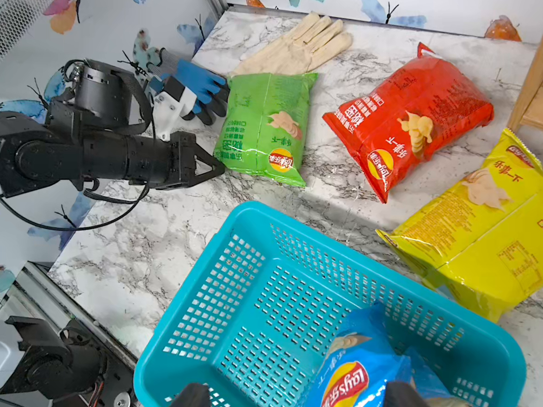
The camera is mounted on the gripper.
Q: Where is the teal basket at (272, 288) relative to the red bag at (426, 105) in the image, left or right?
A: left
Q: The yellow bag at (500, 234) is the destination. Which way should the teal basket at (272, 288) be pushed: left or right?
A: right
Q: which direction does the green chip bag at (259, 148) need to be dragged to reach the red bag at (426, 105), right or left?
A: right
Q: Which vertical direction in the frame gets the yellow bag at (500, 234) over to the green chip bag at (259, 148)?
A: up
